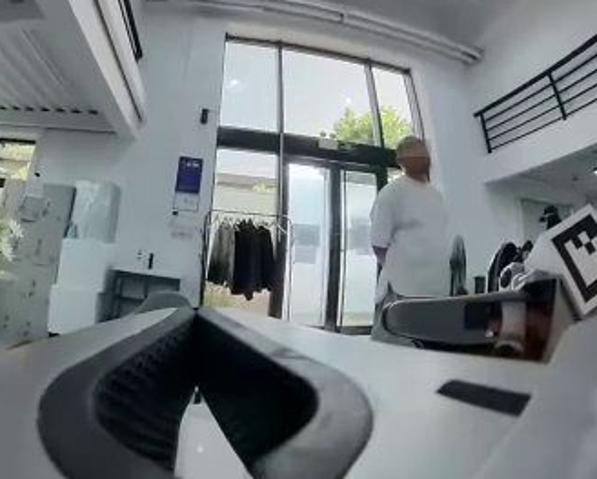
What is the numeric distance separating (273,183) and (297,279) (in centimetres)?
132.2

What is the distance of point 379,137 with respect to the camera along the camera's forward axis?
446.5cm

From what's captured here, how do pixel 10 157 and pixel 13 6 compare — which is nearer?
pixel 13 6

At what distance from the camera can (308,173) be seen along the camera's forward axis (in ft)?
12.988

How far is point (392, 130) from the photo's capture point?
182.09 inches

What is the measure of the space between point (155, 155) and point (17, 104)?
2.113m

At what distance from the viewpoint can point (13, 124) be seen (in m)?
2.066

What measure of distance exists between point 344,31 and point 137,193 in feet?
13.912

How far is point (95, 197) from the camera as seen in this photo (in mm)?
2339

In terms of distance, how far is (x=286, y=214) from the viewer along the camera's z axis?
149.08 inches

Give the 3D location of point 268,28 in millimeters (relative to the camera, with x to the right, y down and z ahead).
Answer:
(-240, -3260, 3579)

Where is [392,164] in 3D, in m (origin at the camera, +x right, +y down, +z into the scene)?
(1.537, -1.127, 4.505)

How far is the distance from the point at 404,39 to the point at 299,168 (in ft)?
10.365

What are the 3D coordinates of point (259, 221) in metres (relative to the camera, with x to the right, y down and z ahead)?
(-0.473, -0.218, 3.448)

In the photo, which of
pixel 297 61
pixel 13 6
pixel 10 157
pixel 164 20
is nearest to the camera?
pixel 13 6

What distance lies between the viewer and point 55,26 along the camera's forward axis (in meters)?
0.908

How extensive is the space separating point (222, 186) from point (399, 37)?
4058 millimetres

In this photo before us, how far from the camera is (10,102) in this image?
1.880 meters

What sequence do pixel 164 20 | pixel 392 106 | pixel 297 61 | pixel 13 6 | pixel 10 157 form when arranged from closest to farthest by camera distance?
pixel 13 6
pixel 10 157
pixel 164 20
pixel 297 61
pixel 392 106

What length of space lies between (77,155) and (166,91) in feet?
4.852

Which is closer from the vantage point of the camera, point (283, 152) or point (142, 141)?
point (142, 141)

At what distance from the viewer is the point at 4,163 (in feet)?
7.420

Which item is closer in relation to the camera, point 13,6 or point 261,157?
point 13,6
